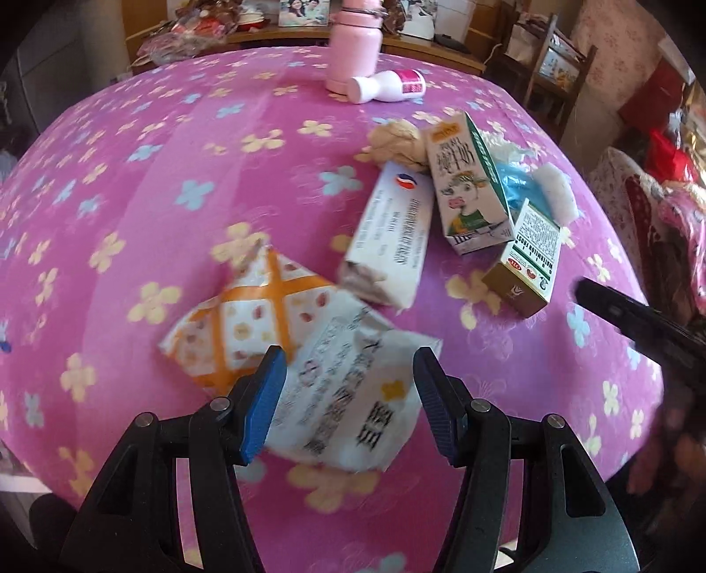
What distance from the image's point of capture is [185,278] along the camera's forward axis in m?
0.159

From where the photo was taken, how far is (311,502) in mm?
109

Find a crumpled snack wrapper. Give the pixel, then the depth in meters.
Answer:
(353, 396), 0.120 meters

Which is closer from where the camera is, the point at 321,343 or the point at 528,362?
the point at 321,343

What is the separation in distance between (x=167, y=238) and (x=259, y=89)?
0.291 m

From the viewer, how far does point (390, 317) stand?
0.538 ft

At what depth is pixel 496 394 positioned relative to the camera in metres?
0.147

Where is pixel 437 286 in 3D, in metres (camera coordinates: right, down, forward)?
(0.061, -0.001, 0.179)

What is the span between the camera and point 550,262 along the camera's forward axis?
0.566 ft

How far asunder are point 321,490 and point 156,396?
0.356 feet

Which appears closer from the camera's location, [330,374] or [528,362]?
[330,374]

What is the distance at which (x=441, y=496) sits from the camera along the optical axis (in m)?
0.115

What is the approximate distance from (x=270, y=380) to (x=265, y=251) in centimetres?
7.4

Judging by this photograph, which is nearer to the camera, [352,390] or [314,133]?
[352,390]

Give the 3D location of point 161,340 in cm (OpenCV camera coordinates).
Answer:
(-11.6, 3.3, 13.8)

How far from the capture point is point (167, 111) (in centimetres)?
27.4

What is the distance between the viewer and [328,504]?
109 mm

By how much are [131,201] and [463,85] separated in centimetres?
65.4
